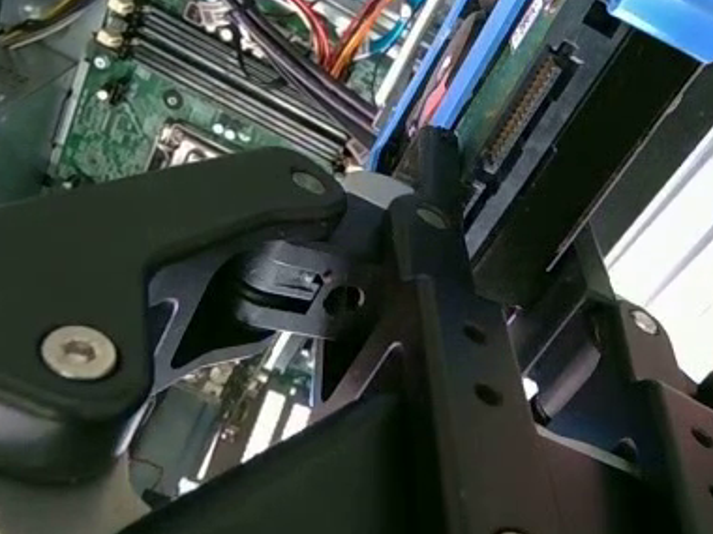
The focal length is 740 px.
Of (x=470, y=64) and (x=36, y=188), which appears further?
(x=36, y=188)

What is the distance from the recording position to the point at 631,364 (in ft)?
0.353

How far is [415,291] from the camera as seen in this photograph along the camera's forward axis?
96mm

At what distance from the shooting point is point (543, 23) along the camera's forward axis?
0.418 feet

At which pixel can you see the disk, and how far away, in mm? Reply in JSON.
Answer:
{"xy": [545, 89], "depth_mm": 125}

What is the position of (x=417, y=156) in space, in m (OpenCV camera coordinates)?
(0.012, -0.022, 0.148)

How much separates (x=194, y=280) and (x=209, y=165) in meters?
0.018

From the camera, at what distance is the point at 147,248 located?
8.7 centimetres

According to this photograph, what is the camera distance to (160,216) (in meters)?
0.092

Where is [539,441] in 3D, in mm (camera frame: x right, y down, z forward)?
(20, 19, 79)

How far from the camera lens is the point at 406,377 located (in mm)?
89

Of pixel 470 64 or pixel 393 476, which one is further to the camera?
pixel 470 64

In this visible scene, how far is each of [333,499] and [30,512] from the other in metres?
0.026

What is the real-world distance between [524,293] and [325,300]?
0.041 meters

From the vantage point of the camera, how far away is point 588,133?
0.121 meters

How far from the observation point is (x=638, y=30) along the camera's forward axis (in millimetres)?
111

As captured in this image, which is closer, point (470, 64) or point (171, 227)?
point (171, 227)

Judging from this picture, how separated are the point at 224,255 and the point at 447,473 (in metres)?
0.043
